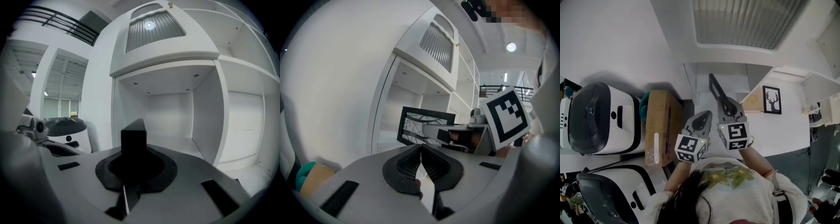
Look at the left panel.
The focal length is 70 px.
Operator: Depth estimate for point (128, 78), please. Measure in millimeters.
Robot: About 180 mm.
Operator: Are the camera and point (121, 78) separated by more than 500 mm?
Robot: No.
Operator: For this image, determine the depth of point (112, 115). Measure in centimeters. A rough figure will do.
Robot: Point (112, 115) sits about 20 cm away.
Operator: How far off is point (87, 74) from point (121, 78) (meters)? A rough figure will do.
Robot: ~1.38 m
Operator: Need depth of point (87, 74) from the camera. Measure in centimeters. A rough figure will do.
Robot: 98 cm or so.
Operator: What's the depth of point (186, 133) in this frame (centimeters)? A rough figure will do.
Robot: It's 29 cm away.
